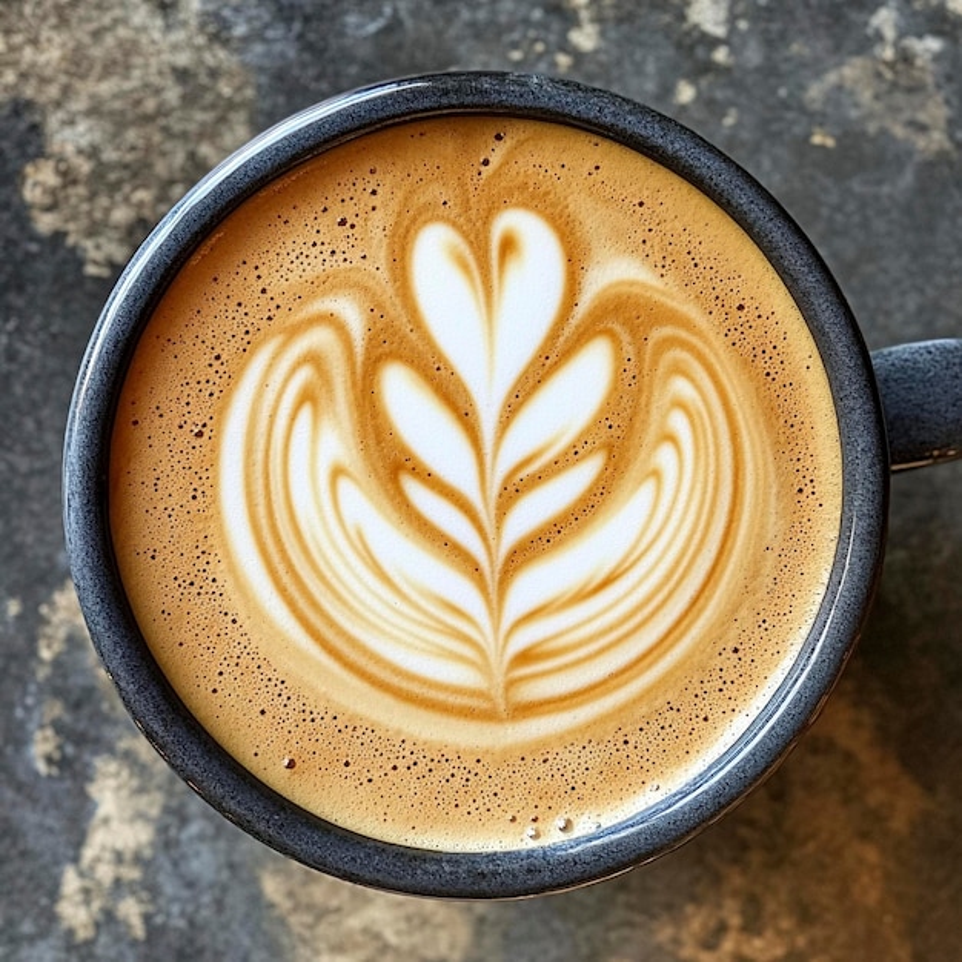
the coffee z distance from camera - 206 millimeters
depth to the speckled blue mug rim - 203 millimeters
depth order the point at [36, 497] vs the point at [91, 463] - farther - the point at [36, 497]
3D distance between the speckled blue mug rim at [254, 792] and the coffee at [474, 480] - 41 millimeters
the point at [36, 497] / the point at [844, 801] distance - 117 millimeters
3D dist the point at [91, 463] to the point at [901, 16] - 127 millimeters
